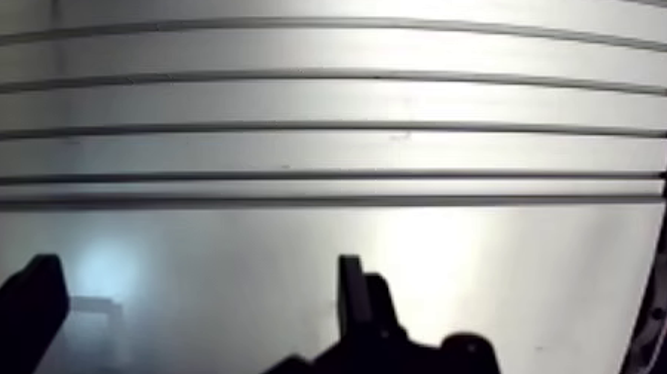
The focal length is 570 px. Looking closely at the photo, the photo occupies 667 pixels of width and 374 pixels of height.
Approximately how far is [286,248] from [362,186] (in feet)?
0.327

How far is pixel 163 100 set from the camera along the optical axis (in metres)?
0.526

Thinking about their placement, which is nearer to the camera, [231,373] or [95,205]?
[95,205]

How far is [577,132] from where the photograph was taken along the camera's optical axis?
575 millimetres

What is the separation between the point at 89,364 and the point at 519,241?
1.682 ft

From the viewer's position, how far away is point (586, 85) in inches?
22.04

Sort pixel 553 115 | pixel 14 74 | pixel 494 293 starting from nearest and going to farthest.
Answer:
1. pixel 14 74
2. pixel 553 115
3. pixel 494 293

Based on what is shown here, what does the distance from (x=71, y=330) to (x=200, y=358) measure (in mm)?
155

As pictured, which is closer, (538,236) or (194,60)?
(194,60)

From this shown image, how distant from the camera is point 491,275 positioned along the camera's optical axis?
609mm

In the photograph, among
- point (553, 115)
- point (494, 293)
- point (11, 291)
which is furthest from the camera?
point (494, 293)

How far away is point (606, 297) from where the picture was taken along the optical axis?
2.079 ft

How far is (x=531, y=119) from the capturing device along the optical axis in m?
0.563

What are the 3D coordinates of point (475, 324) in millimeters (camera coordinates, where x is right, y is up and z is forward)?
(164, -157, 628)

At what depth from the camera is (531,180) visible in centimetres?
58.8

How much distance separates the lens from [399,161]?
22.28 inches

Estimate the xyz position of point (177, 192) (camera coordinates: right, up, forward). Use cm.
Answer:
(-15.7, -0.5, 55.9)

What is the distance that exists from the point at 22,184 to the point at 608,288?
0.685 m

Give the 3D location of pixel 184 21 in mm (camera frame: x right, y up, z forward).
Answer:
(-139, 157, 507)

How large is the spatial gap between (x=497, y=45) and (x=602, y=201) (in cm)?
21.9

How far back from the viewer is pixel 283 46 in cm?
52.0

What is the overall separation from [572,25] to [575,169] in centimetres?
15.7

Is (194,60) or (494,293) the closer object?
(194,60)
